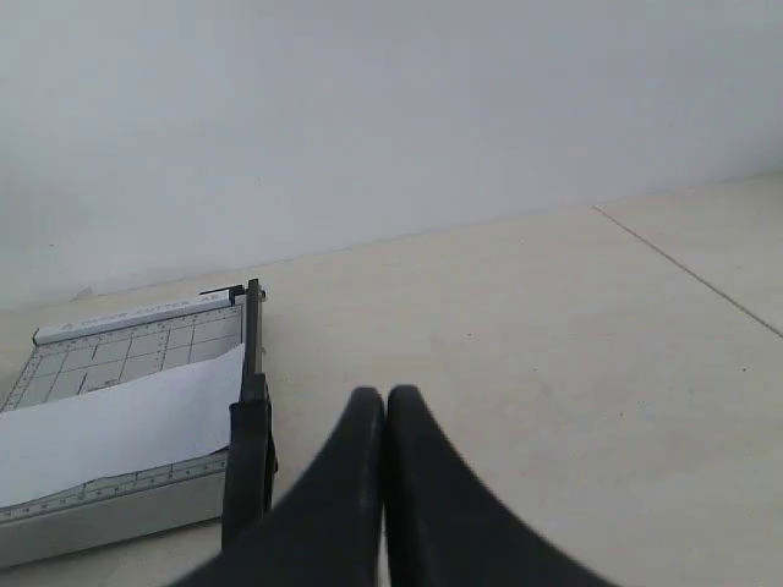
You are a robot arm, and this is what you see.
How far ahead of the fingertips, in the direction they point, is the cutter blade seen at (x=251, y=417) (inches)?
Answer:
Still 7.2 inches.
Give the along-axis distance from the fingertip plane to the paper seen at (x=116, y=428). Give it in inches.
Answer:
Roughly 9.5 inches ahead of the tips.
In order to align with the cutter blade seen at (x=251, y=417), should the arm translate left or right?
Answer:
Should be left.
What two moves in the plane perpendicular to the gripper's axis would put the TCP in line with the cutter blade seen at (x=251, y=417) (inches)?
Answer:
The gripper should go 2.8 inches to the left and 4.7 inches down.
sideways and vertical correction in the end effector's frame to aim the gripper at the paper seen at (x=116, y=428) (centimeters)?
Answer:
The sideways and vertical offset from the gripper's axis to the paper seen at (x=116, y=428) is 17.4 centimeters to the left and 16.5 centimeters down.
